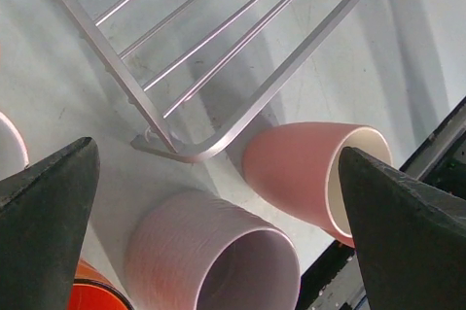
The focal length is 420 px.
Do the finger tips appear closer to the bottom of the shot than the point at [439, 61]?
yes
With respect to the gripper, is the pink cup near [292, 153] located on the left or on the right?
right
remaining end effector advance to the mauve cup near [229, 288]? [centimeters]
1.9 cm
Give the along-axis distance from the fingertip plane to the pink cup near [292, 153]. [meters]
0.092 m
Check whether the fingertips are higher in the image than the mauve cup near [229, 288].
yes
